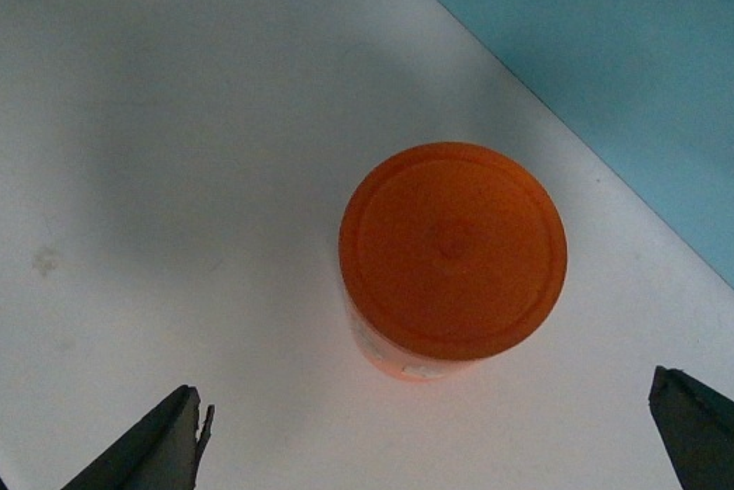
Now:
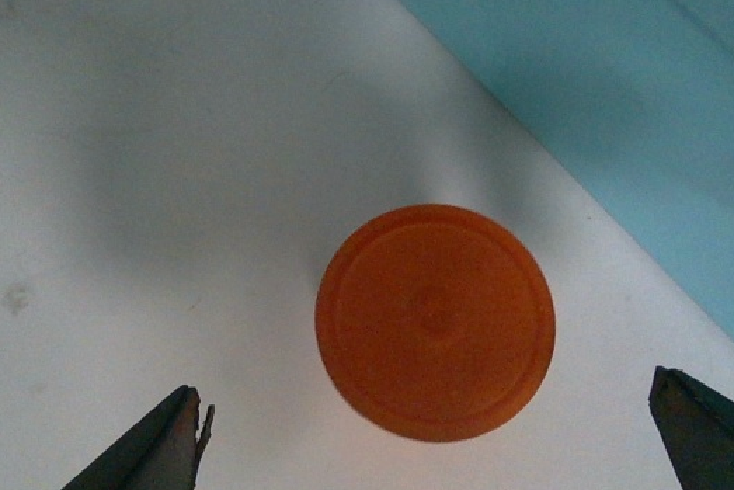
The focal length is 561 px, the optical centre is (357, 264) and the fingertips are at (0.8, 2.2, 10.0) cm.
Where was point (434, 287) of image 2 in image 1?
[452, 217]
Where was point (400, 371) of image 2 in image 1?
[421, 294]
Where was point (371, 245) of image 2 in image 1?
[390, 178]
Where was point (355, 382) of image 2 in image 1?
[379, 306]
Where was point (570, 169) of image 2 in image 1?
[579, 133]
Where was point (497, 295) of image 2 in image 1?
[509, 224]
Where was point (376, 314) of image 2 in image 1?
[398, 242]
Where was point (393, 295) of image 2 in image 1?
[414, 225]
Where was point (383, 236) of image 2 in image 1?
[404, 171]
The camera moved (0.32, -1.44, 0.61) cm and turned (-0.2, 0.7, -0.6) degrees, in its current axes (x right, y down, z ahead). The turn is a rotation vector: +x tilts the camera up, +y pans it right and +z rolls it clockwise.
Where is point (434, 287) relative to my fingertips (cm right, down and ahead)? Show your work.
In image 1: (452, 217)
Lens distortion: small
With the camera's turn undone = (452, 217) rotated by (0.2, -0.7, 0.6) degrees = (445, 216)
Disparity in y = 216 - 287 = -71 px
Pixels from centre = 216 - 264 = -48 px
Depth = (focal length * move down - pixels from centre * move ahead) / disparity = (561 * (-1.44) - (-48) * 0.61) / (-71) = (-807.84 - (-29.28)) / (-71) = -778.56 / (-71) = 11.0 cm
Right of the camera = (x - centre x) * depth / focal length = (434 - 357) * 11.0 / 561 = 1.5 cm
Down from the camera = (y - centre y) * depth / focal length = (287 - 264) * 11.0 / 561 = 0.5 cm
Offset = (right, down, depth) - fingertips = (1.5, 0.5, 11.0) - (0.8, 2.2, 10.0) = (0.7, -1.7, 1.0) cm
If I closed now, would that point be between the fingertips? no
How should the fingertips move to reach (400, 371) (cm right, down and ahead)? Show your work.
In image 1: (421, 294)
Lens distortion: small
With the camera's turn undone = (421, 294) rotated by (0.2, -0.7, 0.6) degrees = (414, 293)
Disparity in y = 293 - 371 = -78 px
Pixels from centre = 293 - 264 = 29 px
Depth = (focal length * move down - pixels from centre * move ahead) / disparity = (561 * (-1.44) - 29 * 0.61) / (-78) = (-807.84 - 17.69) / (-78) = -825.53 / (-78) = 10.6 cm
Right of the camera = (x - centre x) * depth / focal length = (400 - 357) * 10.6 / 561 = 0.8 cm
Down from the camera = (y - centre y) * depth / focal length = (371 - 264) * 10.6 / 561 = 2.0 cm
Offset = (right, down, depth) - fingertips = (0.8, 2.0, 10.6) - (0.8, 2.2, 10.0) = (0.0, -0.2, 0.6) cm
If I closed now, would that point be between the fingertips? maybe
